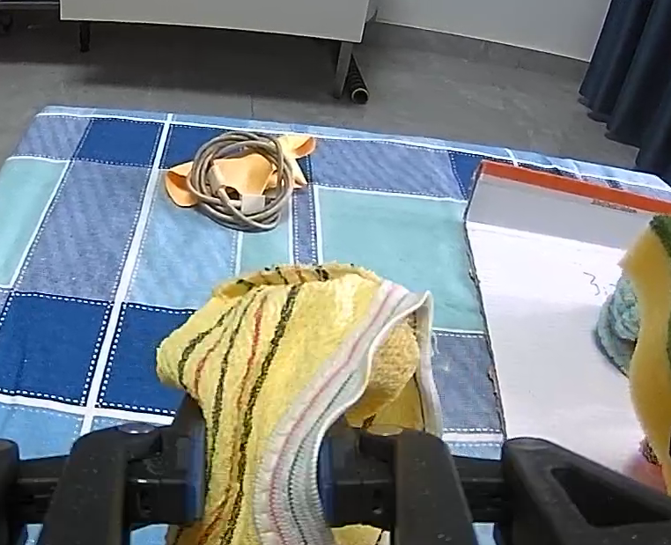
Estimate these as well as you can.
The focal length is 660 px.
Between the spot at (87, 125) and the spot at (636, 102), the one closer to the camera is the spot at (87, 125).
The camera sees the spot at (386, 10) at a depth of 169.7 cm.
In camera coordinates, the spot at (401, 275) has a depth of 40.5 cm.
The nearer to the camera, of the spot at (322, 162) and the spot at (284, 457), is the spot at (284, 457).
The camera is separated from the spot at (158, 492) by 9.6 cm.
